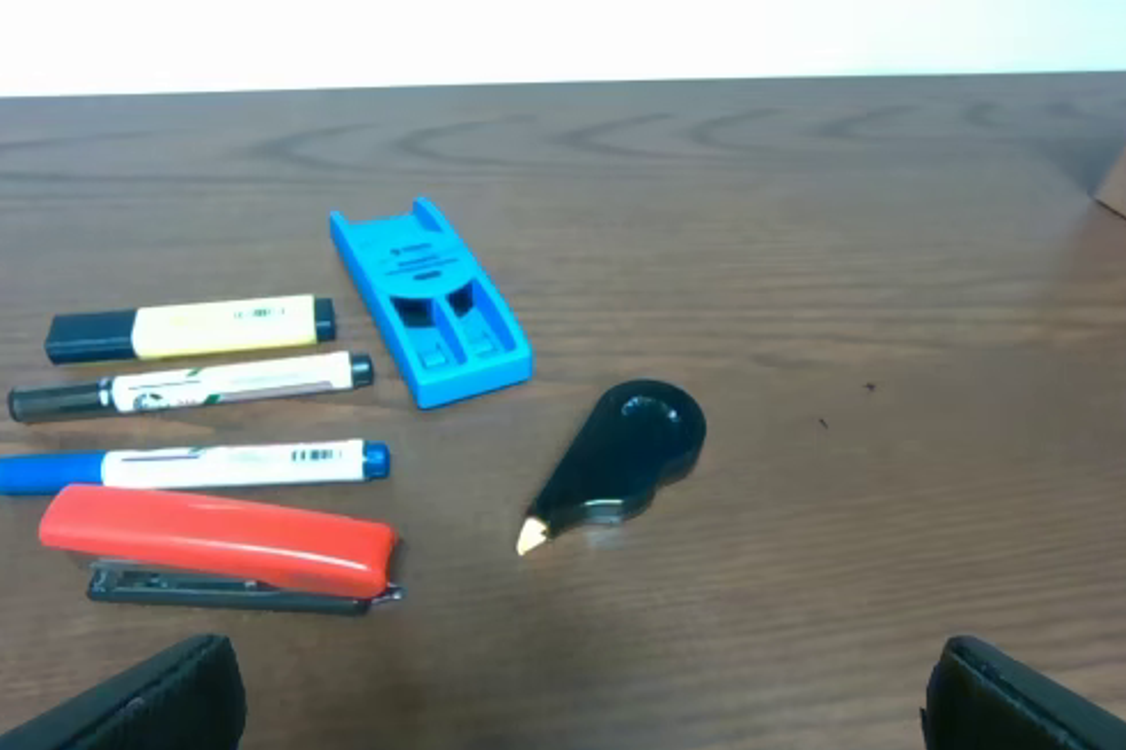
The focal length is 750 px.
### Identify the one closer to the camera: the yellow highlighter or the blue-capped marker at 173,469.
I'd say the blue-capped marker.

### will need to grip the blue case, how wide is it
About 5.4 centimeters, judging by the image.

